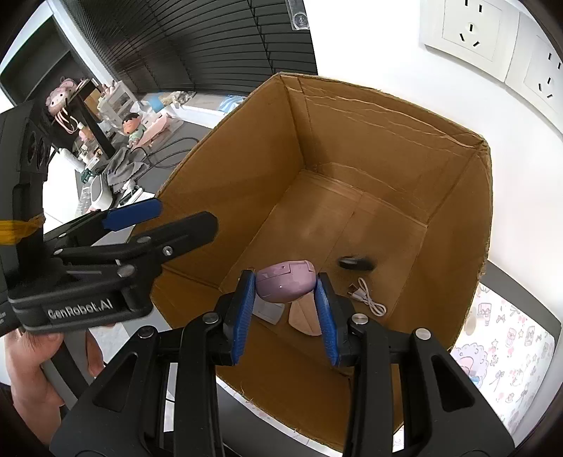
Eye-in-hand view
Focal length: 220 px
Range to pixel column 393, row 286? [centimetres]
about 29.3 cm

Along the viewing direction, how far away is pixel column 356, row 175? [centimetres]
about 35.2 cm

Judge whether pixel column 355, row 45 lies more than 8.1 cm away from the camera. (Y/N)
Y

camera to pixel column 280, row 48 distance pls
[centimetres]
about 26.2 cm

